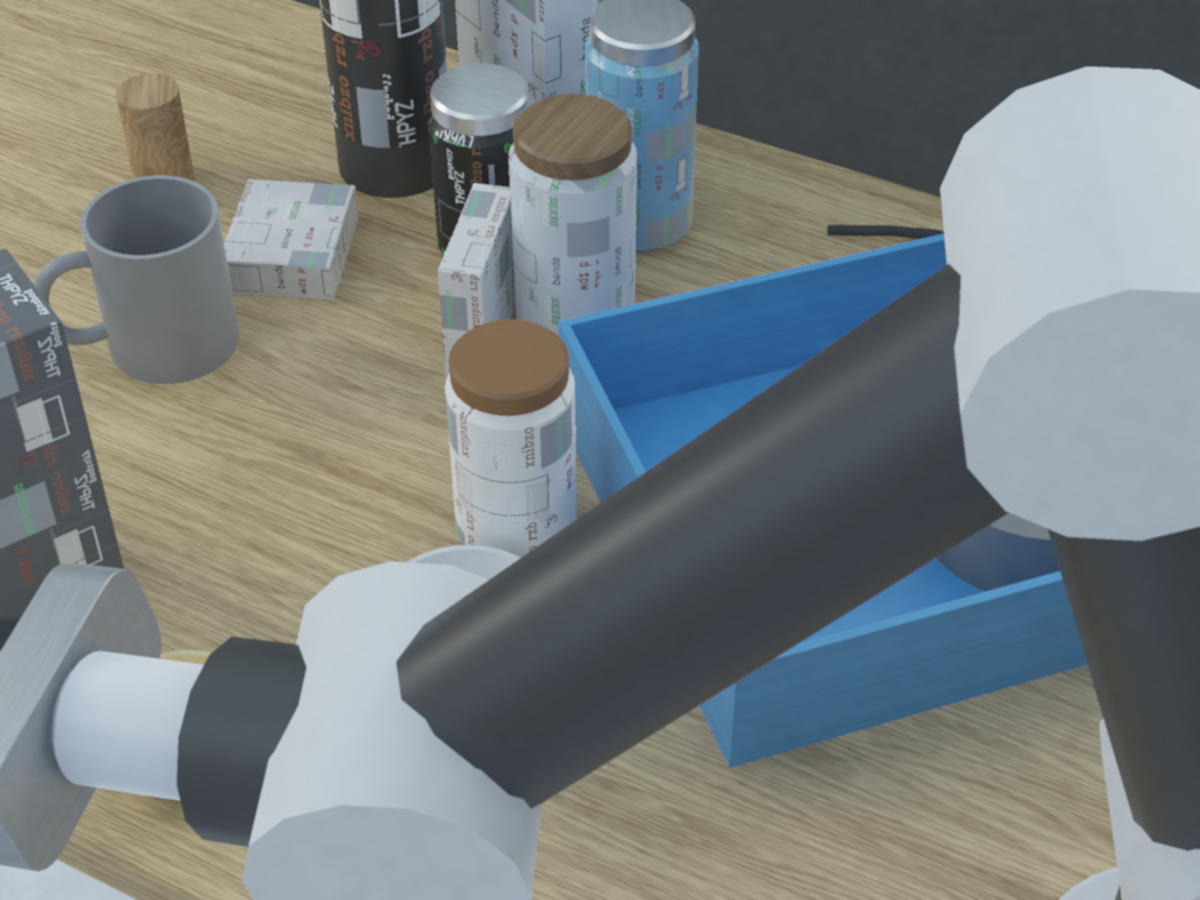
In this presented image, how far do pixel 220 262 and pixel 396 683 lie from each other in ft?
1.755

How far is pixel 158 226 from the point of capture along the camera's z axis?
1167 mm

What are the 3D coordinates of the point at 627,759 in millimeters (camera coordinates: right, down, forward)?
(13, 151, 961)

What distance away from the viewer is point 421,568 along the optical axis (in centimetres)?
68.9

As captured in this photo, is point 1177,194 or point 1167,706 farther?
point 1167,706

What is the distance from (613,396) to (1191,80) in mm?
568

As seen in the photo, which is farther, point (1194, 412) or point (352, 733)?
point (352, 733)

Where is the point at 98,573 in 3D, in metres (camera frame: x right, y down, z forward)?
(-0.187, 0.046, 0.735)

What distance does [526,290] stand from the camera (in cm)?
115.3

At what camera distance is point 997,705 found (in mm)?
984

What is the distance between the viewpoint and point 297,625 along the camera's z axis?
1022mm

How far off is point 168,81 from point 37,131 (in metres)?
0.138

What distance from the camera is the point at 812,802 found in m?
0.942

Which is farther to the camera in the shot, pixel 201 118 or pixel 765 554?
pixel 201 118

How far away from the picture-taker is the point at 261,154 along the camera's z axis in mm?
1319

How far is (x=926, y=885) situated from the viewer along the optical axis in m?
0.909

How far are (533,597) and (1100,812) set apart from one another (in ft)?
1.386
